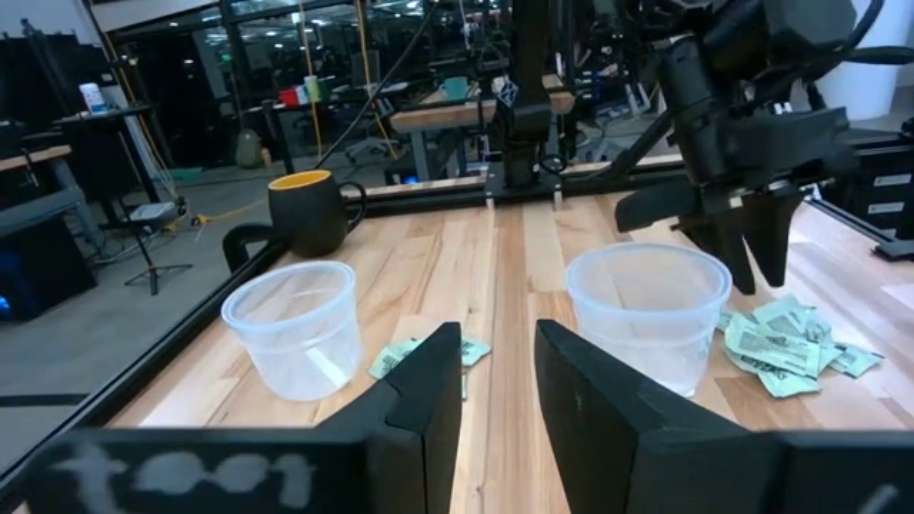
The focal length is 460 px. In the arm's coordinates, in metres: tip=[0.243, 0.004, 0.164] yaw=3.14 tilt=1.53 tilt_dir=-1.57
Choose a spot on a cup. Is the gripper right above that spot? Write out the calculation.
Cup: at (649, 290)
Where the gripper would land: below the picture
Gap right in the picture ≈ 0.113 m
Gap up in the picture ≈ 0.203 m
Picture right, in the arm's axes = (cos(yaw), sin(yaw)) = (cos(3.14), sin(3.14)) = (-1.000, 0.002)
Picture up, in the arm's axes = (-sin(yaw), cos(yaw)) = (-0.002, -1.000)
Move = gap right * picture right + gap up * picture up = 0.113 * (-1.000, 0.002) + 0.203 * (-0.002, -1.000) = (-0.113, -0.203) m
Goal = tip + move = (0.243, 0.004) + (-0.113, -0.203) = (0.130, -0.199) m
Distance to move = sqrt((-0.113)^2 + (-0.203)^2) = 0.232 m
Lined up (within 0.02 m)? 0.232 >= 0.02, so no
